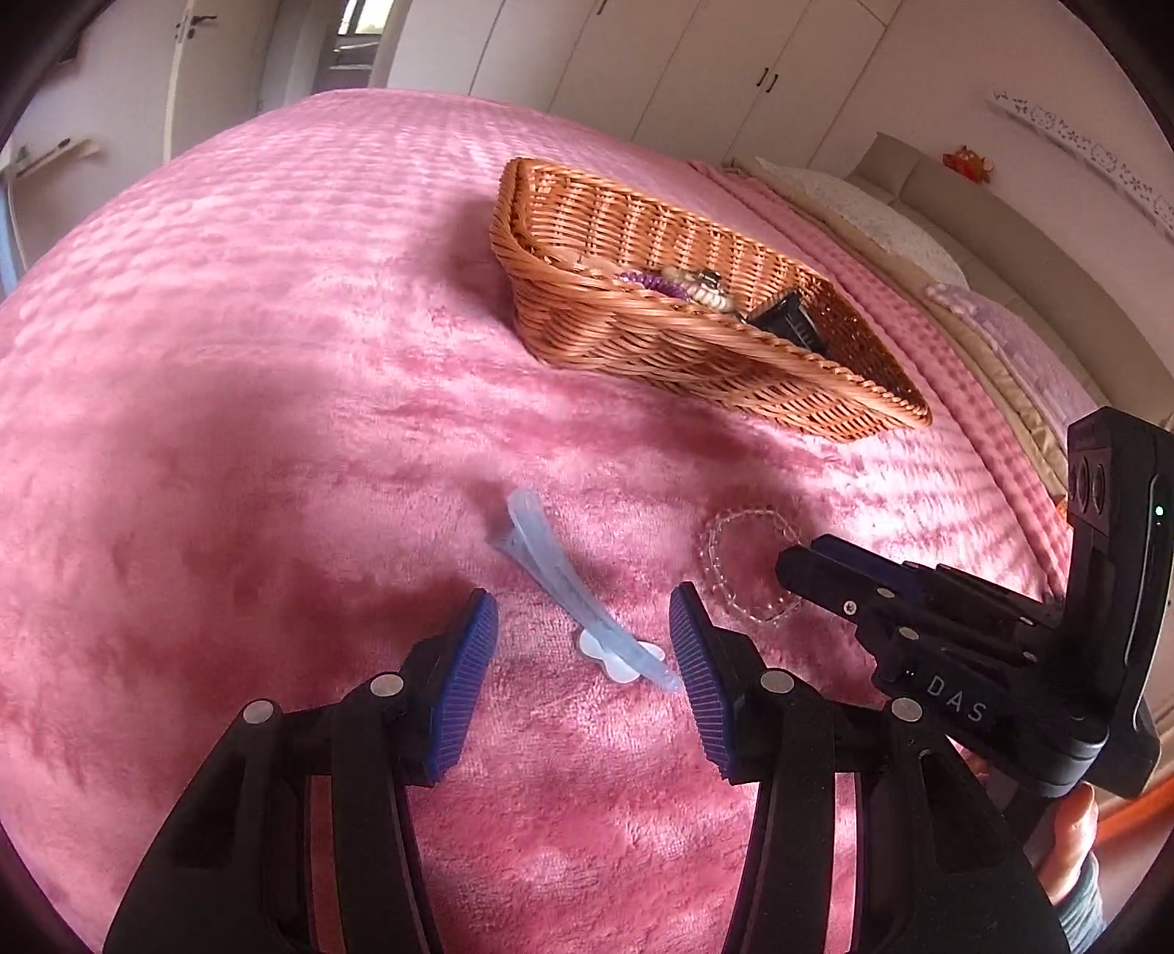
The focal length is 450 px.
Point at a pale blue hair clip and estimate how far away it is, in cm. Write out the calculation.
Position in the image: (579, 595)
Edge pixels: (507, 509), (643, 677)
Size in pixels = sqrt((643 - 507)^2 + (677 - 509)^2) = 216 px
Actual size: about 6.8 cm
Distance from the camera = focal length * actual size / size in pixels = 450 * 6.8 / 216 = 14.2 cm
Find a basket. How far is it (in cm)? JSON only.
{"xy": [660, 346], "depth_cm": 18.8}
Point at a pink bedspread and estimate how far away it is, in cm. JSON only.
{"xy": [256, 353], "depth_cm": 14.5}
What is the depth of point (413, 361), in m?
0.17
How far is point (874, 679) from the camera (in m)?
0.10
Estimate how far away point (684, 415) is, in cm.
22.1
